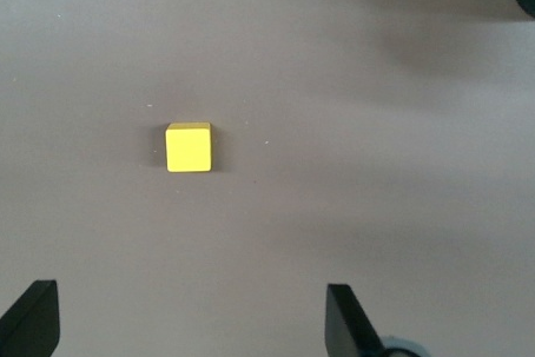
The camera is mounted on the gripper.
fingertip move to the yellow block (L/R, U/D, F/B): Left: 2.8 centimetres; up: 0.7 centimetres; forward: 35.3 centimetres
